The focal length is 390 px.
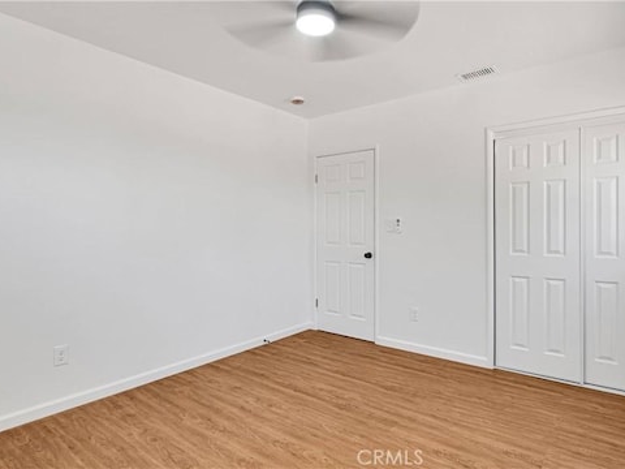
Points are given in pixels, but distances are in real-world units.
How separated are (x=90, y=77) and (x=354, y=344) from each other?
332 cm

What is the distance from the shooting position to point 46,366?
105 inches

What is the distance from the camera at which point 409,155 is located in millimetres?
3843

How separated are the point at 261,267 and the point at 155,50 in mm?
2204

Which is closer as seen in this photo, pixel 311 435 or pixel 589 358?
pixel 311 435

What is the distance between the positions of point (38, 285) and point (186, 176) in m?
1.39

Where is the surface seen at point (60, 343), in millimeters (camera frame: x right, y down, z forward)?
(-1711, 740, 2717)

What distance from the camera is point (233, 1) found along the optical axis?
2.21 meters

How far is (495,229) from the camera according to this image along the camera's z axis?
3354 mm

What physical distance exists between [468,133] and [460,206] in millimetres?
654

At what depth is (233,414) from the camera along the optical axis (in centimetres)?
262

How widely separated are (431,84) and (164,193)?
2.52 metres

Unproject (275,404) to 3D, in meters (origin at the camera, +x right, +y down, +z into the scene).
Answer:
(-0.26, 1.20, 2.77)

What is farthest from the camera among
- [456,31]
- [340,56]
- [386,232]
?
[386,232]

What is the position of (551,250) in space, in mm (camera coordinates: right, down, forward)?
(1931, 131, 3098)

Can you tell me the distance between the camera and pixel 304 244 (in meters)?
4.68

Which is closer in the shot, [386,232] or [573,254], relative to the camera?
[573,254]

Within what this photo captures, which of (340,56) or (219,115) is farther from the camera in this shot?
(219,115)

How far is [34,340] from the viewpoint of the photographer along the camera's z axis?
103 inches

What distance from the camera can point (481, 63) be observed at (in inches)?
119

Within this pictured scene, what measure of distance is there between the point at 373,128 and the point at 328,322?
2.25m

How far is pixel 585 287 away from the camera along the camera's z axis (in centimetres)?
294

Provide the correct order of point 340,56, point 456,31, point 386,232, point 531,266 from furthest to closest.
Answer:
1. point 386,232
2. point 531,266
3. point 456,31
4. point 340,56
